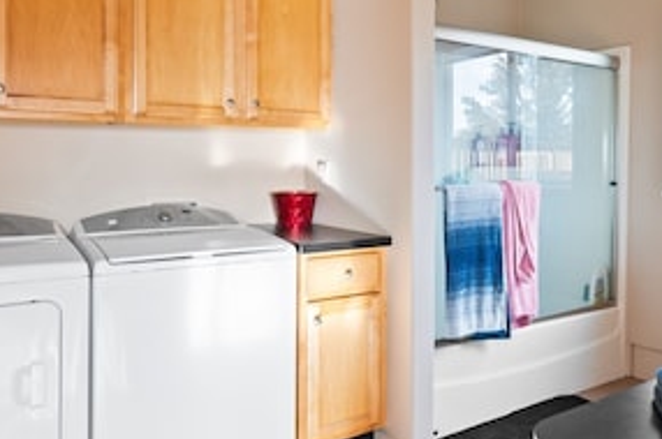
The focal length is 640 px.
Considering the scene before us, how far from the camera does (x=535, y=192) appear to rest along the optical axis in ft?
9.49

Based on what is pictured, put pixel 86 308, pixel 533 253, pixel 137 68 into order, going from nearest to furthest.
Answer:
pixel 86 308
pixel 137 68
pixel 533 253

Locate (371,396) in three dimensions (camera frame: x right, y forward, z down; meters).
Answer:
(0.17, 2.54, 0.69)

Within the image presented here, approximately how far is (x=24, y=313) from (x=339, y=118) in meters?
1.41

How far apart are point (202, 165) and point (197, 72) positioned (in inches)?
18.7

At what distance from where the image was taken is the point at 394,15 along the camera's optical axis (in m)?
2.40

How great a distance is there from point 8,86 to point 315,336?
132cm

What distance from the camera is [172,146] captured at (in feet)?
9.21

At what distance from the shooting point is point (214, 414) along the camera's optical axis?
2193mm

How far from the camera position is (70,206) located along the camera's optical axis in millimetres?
2637

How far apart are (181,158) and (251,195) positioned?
13.4 inches

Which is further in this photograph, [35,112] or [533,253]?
[533,253]

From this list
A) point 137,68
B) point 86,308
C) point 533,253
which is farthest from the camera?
point 533,253

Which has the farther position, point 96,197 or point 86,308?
point 96,197

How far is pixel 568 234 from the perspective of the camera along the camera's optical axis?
3.12 metres

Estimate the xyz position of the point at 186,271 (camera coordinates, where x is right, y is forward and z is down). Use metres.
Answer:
(-0.44, 2.13, 0.16)

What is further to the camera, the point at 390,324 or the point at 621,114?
the point at 621,114

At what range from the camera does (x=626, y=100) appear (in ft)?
10.2

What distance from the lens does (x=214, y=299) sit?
2.17 m

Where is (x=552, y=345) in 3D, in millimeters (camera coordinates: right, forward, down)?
(1079, 3007, 606)

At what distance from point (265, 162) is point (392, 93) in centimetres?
80

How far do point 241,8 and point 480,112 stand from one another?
1096mm

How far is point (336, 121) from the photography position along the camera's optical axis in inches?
110
